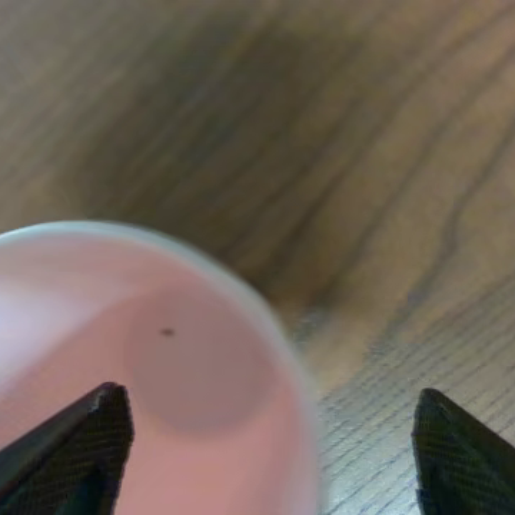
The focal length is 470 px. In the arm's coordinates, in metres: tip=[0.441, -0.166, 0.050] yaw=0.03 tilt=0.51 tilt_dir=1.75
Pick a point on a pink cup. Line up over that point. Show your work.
Pink cup: pixel (199, 352)
Going straight down, the gripper lands at: (281, 375)
Error right in the image ≈ -0.028 m
Error up in the image ≈ 0.007 m
Image right, in the arm's axes = (cos(yaw), sin(yaw)) = (cos(0.03), sin(0.03)) = (1.000, 0.030)
Image up, in the arm's axes = (-sin(yaw), cos(yaw)) = (-0.030, 1.000)
Move = error right × image right + error up × image up = -0.028 × (1.000, 0.030) + 0.007 × (-0.030, 1.000) = (-0.028, 0.006) m
Goal = tip + move = (0.441, -0.166) + (-0.028, 0.006) = (0.413, -0.160) m
Distance to move = √((-0.028)² + 0.006²) = 0.029 m
Lined up before moving (within 0.02 m)? 0.029 ≥ 0.02, so no
